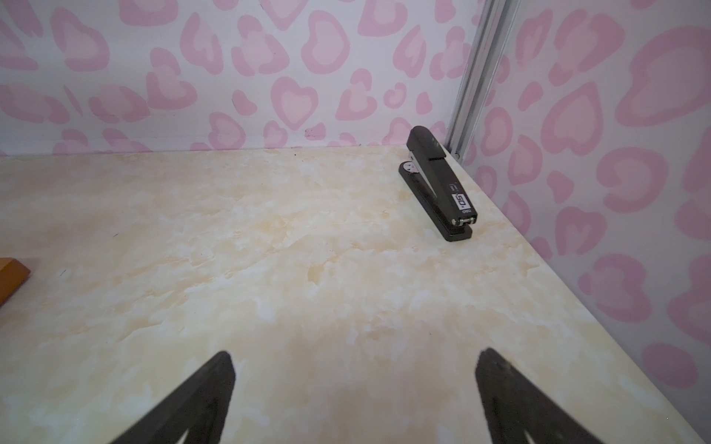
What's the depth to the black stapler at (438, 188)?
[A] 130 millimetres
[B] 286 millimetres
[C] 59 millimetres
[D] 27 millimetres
B
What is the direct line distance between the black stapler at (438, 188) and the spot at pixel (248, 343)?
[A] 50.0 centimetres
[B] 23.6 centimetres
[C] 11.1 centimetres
B
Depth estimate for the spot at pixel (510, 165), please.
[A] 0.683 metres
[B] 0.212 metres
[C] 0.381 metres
C
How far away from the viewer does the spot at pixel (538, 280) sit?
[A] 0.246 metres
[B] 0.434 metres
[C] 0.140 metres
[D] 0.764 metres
A
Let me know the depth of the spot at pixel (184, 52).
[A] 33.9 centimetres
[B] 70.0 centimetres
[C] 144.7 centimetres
A
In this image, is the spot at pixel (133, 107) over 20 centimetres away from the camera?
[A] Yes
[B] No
A
